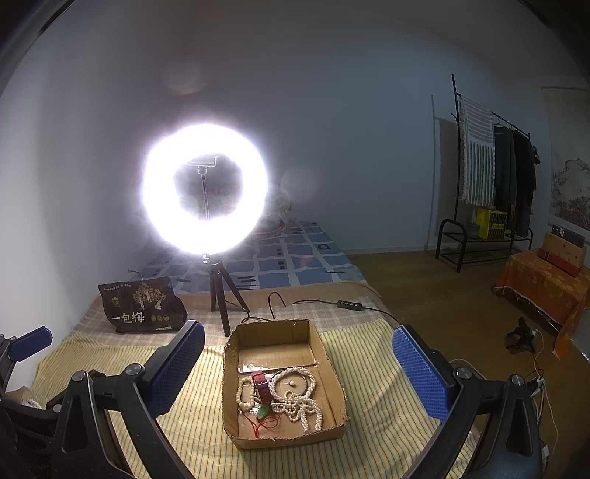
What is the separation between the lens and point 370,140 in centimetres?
162.0

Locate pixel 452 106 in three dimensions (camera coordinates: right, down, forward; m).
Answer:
(1.582, -1.524, 1.519)

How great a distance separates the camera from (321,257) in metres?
1.032

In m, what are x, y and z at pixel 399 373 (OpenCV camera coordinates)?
(0.199, 0.228, 0.365)

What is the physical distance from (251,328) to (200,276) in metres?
0.485

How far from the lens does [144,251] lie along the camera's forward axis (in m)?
0.973

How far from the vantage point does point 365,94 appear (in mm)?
1478

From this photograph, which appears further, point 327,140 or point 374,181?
point 374,181

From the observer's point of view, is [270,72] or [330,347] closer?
[330,347]

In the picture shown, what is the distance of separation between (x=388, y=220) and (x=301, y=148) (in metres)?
0.966

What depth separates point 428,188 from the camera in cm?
180.1

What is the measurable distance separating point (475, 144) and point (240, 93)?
1.967 meters

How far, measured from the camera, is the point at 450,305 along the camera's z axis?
1.114 metres

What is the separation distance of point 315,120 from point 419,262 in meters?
1.438

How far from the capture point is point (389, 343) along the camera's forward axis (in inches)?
17.79

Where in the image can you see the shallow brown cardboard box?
(284,437)

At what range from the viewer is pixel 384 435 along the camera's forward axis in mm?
252

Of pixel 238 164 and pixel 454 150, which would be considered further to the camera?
pixel 454 150
